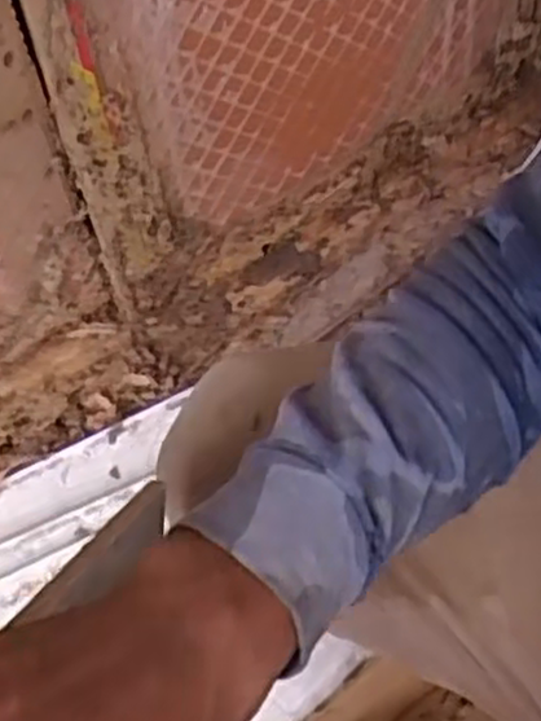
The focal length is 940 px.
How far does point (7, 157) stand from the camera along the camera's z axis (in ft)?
2.205

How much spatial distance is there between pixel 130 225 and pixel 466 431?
1.480ft

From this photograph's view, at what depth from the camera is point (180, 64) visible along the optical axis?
0.693 metres

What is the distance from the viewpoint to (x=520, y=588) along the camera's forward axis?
46.7 centimetres

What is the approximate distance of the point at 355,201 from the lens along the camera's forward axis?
93.7cm

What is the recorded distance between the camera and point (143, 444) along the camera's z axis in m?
0.811

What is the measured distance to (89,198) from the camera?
0.723 meters

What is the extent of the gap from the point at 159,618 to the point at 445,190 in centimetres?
72.4

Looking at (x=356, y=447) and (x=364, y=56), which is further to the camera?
(x=364, y=56)

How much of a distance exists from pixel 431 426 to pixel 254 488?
7.7cm

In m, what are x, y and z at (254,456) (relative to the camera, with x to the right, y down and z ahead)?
(-0.006, 0.034, 0.356)

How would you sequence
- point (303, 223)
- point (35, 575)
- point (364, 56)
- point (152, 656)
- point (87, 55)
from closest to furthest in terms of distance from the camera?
point (152, 656) < point (87, 55) < point (35, 575) < point (364, 56) < point (303, 223)

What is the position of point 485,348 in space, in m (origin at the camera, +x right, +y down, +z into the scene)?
(0.088, -0.006, 0.391)

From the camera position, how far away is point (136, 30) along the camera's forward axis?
64.7 centimetres

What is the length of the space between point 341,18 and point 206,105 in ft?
0.473

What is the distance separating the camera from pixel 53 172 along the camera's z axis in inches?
27.94

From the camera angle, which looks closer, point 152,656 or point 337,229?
point 152,656

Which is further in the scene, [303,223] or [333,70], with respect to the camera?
[303,223]

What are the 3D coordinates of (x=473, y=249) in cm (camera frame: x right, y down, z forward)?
(8.8, -4.9, 41.1)

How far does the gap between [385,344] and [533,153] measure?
2.142 ft

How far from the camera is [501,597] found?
0.468m

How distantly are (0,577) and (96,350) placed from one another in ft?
0.694

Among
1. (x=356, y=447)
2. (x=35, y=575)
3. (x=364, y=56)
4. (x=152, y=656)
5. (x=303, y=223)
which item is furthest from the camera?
(x=303, y=223)
